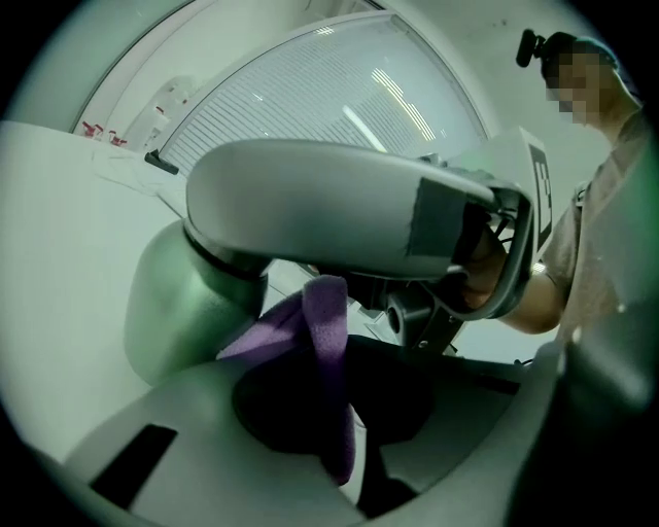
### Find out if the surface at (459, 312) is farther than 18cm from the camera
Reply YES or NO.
NO

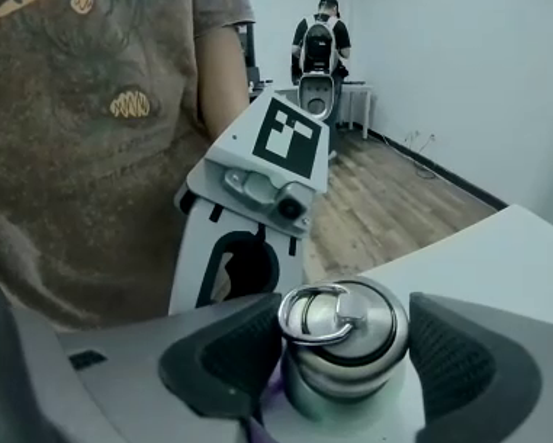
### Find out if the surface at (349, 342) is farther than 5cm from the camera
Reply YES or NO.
YES

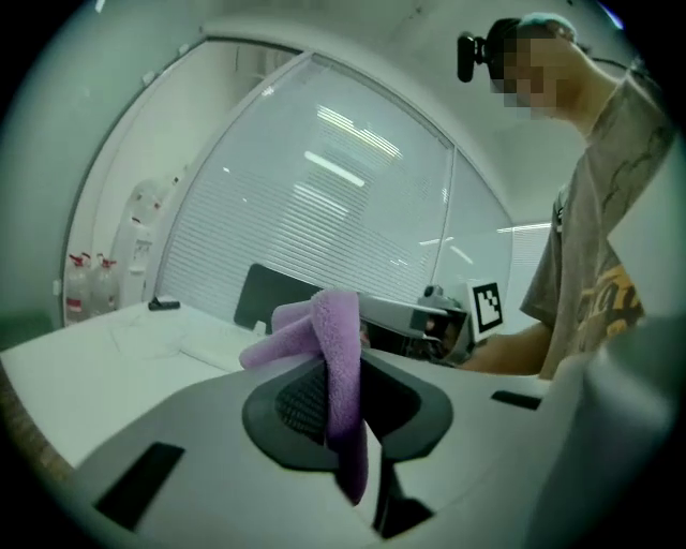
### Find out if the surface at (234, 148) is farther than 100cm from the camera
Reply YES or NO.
NO

